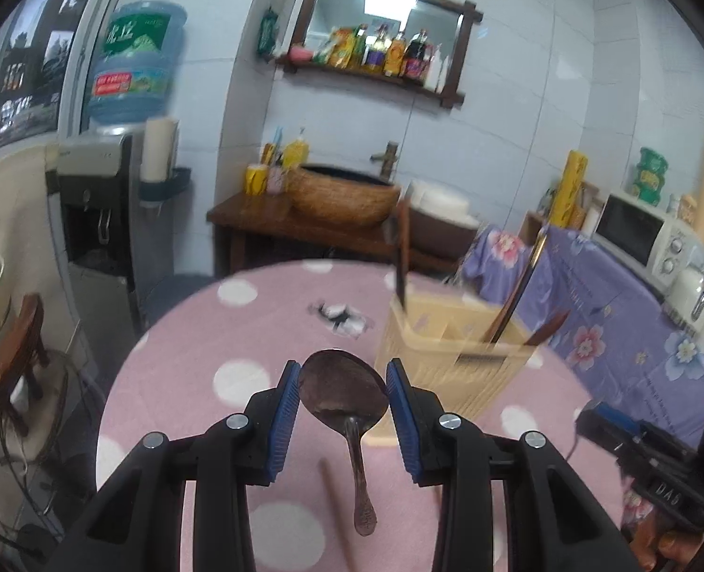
**Question:** How far does the dark metal spoon at (343, 397) sit from point (363, 515)? Report lengths in metres.
**Answer:** Approximately 0.070 meters

**Question:** How far away does the dark metal spoon at (343, 397) sit from the point where this was shot? Report lengths in metres.
**Answer:** Approximately 0.109 meters

**Question:** closer one? point (363, 515) / point (463, 379)
**Answer:** Point (363, 515)

